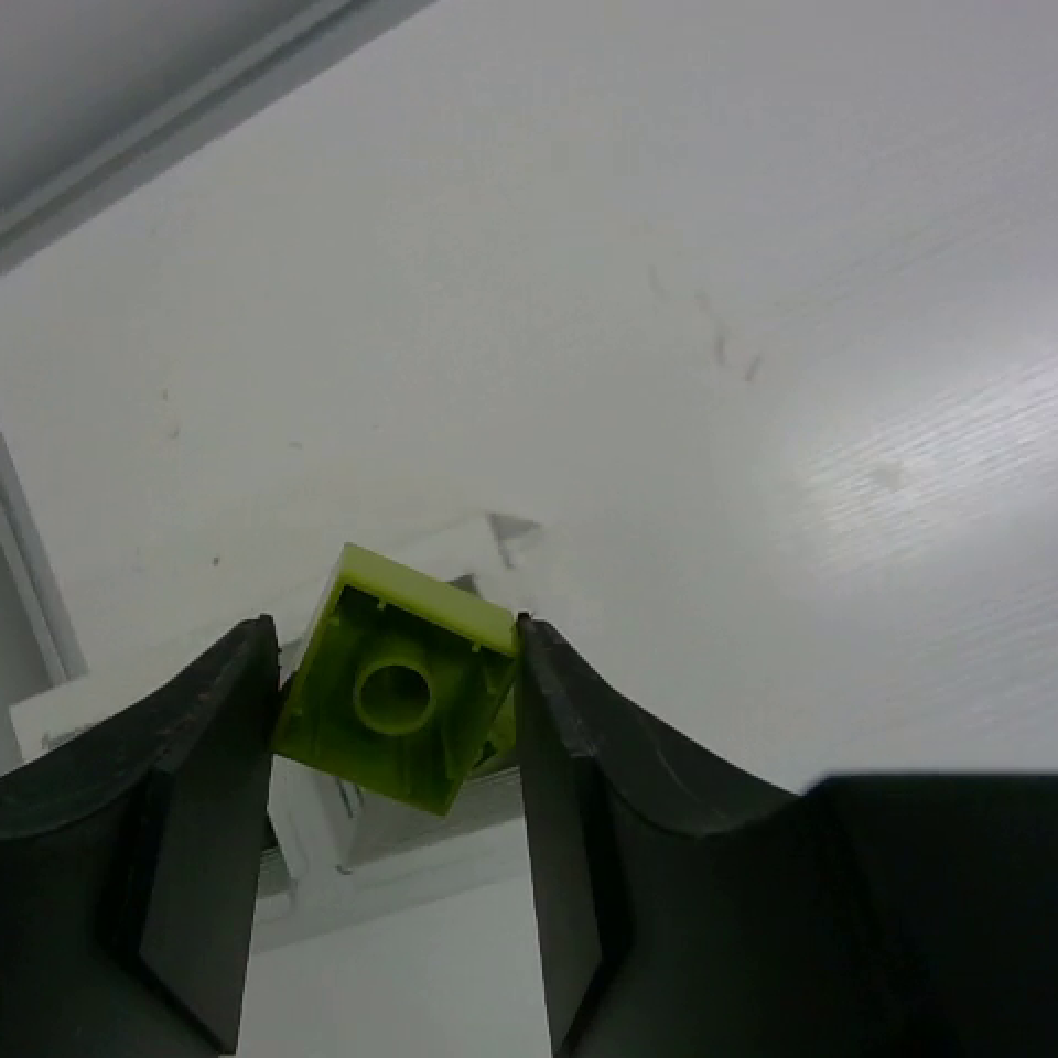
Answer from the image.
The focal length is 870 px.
What gripper opening do I need for the yellow-green square brick @ (406, 673)? Answer in centimeters. -> That'd be about 3.1 centimeters.
